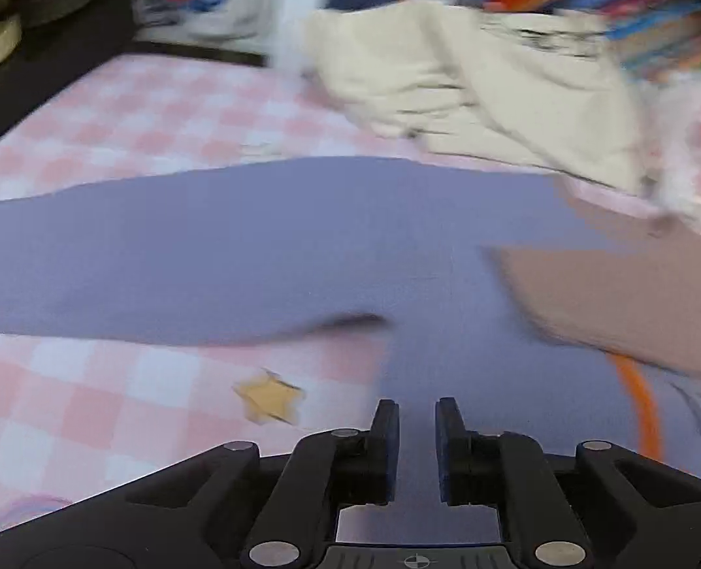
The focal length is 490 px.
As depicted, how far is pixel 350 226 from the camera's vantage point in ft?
0.915

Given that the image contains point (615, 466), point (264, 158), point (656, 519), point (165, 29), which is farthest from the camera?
point (165, 29)

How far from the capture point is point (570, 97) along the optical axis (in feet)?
1.328

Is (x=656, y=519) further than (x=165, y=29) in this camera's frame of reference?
No

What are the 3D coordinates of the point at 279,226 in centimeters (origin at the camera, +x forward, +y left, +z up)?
(26.9, 4.0, 3.2)

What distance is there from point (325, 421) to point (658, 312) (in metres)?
0.226

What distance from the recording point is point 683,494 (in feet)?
0.214

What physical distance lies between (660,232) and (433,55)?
0.253 meters

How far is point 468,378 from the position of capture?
0.214 metres

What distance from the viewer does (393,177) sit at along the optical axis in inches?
12.50

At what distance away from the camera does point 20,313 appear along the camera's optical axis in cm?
20.1

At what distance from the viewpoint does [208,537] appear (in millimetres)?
66

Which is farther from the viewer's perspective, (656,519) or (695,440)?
(695,440)

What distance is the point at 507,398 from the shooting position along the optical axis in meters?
0.206

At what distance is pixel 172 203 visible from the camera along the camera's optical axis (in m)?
0.268

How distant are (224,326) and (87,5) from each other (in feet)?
1.247

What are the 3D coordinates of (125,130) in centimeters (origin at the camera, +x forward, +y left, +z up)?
(32.9, 17.3, 11.5)

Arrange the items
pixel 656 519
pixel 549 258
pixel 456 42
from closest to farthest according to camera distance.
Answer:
pixel 656 519 → pixel 549 258 → pixel 456 42

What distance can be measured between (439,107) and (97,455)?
35.8 cm

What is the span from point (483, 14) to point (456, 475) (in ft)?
1.507

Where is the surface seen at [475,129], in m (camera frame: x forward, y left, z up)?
(0.394, -0.104, 0.133)

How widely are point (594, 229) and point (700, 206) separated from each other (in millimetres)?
177

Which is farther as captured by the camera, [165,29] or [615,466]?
[165,29]
